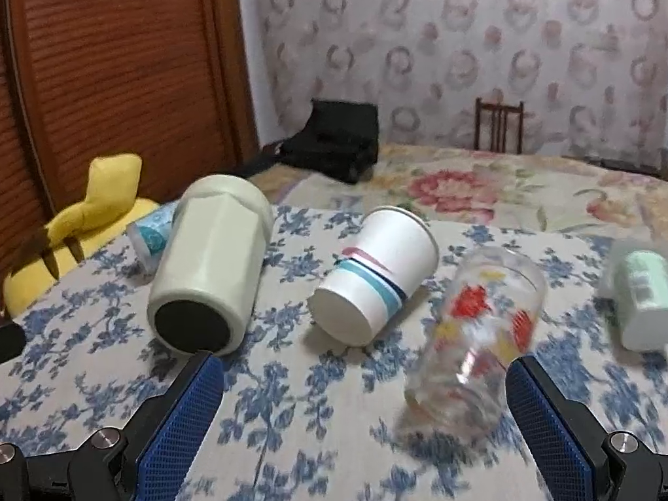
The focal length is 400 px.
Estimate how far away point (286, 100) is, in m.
2.225
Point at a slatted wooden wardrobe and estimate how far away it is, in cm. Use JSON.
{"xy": [86, 61], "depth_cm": 72.6}
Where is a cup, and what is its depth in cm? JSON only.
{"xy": [381, 268], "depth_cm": 26.0}
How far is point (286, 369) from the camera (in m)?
0.257
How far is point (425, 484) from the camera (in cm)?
17.9
